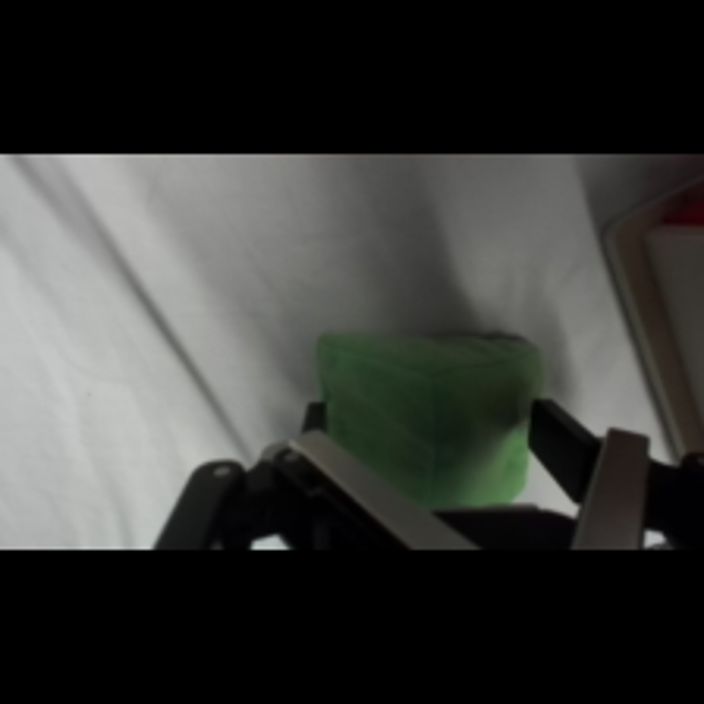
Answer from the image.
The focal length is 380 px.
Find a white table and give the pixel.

(174, 315)

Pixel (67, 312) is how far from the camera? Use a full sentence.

The distance from the camera to pixel (67, 312) is 173 mm.

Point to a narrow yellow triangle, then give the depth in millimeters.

I'd need a view that shows the narrow yellow triangle, and this one doesn't.

